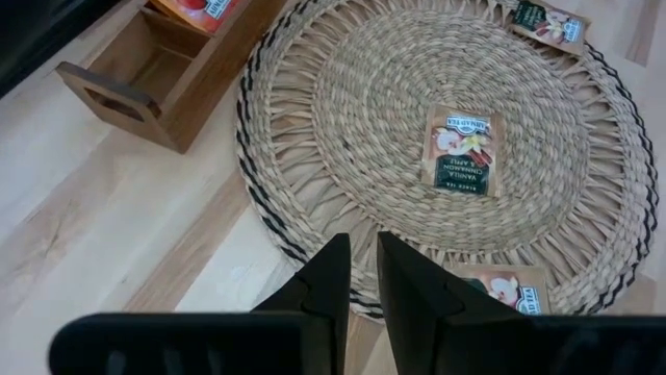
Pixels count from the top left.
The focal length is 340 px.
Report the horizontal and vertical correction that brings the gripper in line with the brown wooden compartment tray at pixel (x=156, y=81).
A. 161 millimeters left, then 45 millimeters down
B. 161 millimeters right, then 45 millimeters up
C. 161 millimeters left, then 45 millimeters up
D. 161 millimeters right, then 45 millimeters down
C

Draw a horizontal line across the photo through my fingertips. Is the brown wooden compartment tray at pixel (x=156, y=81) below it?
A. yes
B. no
B

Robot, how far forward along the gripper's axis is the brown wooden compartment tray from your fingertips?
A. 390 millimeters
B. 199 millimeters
B

